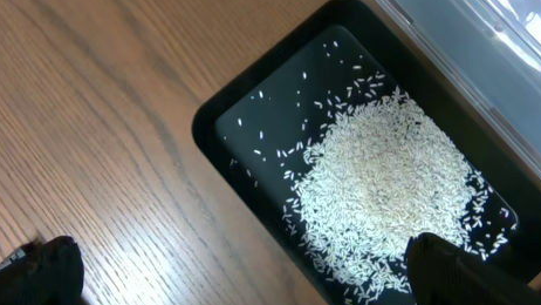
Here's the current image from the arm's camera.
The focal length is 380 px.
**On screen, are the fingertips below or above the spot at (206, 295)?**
Above.

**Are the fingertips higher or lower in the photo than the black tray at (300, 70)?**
Lower.

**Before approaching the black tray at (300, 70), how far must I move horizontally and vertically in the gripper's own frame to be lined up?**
Right by 5.5 centimetres and down by 4.3 centimetres.

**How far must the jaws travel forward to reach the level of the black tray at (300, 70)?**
~26.8 centimetres.

